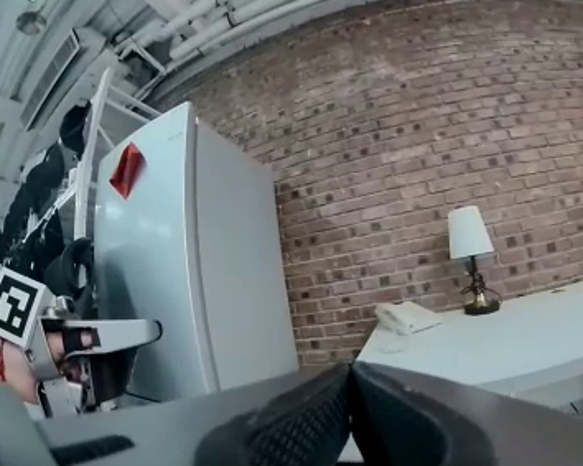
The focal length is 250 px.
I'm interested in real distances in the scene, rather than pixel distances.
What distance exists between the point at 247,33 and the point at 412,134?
4.102ft

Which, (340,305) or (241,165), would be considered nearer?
(241,165)

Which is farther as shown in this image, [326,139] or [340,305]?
[326,139]

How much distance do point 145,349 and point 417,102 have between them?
138.4 centimetres

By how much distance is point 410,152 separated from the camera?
3.154 feet

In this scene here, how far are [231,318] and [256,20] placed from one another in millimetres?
1574

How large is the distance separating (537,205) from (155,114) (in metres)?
1.863

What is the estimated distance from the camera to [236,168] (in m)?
0.897

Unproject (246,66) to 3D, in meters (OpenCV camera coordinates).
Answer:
(-0.328, -1.051, 1.460)

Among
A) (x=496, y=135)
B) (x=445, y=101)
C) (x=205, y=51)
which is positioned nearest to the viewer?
(x=496, y=135)

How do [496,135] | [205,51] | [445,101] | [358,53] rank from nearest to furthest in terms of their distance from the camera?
[496,135], [445,101], [358,53], [205,51]

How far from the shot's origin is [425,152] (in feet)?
3.056

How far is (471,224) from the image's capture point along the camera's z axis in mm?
688

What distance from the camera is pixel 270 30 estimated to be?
1386mm

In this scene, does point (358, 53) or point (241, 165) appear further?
point (358, 53)

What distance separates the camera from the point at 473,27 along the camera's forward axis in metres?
0.867

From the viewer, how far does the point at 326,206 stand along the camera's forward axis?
110.4 cm

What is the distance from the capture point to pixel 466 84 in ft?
2.853

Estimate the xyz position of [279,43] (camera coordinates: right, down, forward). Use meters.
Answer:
(-0.129, -1.180, 1.379)

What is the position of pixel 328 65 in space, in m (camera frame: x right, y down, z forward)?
(0.162, -0.911, 1.200)

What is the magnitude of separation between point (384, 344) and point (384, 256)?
421mm

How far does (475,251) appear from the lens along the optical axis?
670mm

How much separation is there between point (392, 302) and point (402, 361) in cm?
46.7
